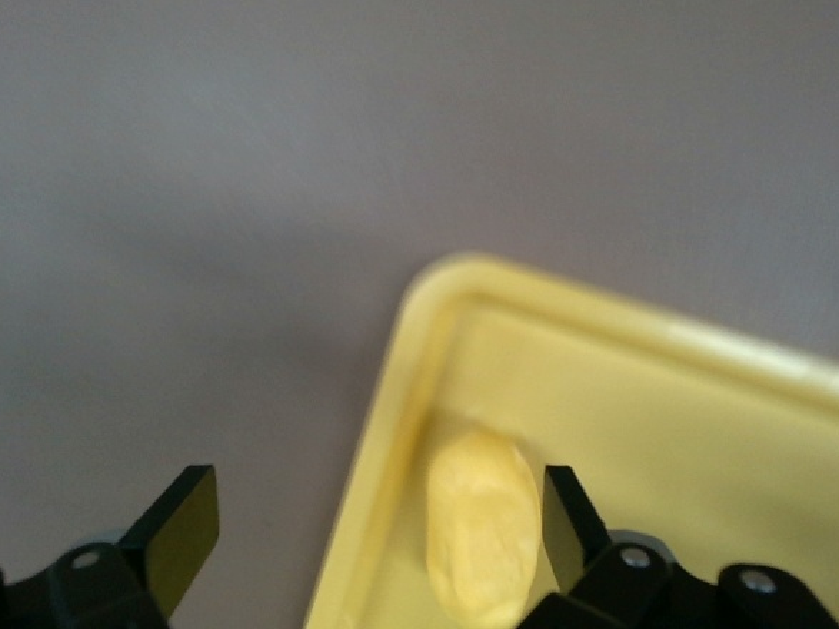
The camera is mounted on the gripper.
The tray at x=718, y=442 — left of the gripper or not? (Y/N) N
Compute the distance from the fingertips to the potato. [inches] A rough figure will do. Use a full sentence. The gap between the jaw tips and the potato is about 4 inches.
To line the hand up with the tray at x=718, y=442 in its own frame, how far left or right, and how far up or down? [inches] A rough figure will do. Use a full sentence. The sideways and vertical offset from the gripper's axis to the tray at x=718, y=442 is 6 inches right and 1 inch down.
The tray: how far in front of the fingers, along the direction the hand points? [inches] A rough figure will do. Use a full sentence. Moving straight along its axis, the tool tip reaches the level of the tray after 4 inches.
